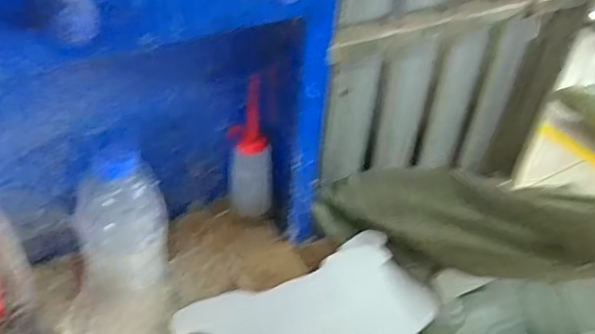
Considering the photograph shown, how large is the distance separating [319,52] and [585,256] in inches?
15.33

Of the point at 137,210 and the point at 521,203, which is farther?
the point at 521,203

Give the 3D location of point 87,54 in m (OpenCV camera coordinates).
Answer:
(-0.160, -0.086, 0.403)

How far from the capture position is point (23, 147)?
0.527 meters

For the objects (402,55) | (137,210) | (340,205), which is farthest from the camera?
(402,55)

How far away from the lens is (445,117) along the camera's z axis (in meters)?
0.918

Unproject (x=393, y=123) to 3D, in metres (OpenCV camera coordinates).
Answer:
(0.156, -0.071, 0.908)

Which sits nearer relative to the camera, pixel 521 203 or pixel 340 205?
pixel 521 203

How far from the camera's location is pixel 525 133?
3.441 feet

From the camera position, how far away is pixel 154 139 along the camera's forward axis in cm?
59.2

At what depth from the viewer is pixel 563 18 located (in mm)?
887

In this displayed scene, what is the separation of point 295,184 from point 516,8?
45.2 cm

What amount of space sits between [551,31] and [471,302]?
1.473 feet

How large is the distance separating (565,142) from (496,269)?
139.3 cm

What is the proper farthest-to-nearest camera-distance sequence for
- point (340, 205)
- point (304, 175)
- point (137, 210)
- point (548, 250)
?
point (340, 205), point (548, 250), point (304, 175), point (137, 210)

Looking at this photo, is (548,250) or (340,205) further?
(340,205)

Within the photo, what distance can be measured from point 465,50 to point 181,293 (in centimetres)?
55.1

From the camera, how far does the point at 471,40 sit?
834 mm

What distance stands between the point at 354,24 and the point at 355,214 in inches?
10.15

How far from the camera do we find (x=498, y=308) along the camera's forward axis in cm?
88.6

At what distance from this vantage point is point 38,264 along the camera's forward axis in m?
0.637

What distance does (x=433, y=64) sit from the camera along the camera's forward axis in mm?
839

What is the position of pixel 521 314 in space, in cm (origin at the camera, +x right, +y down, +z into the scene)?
(33.9, 22.5, 87.5)
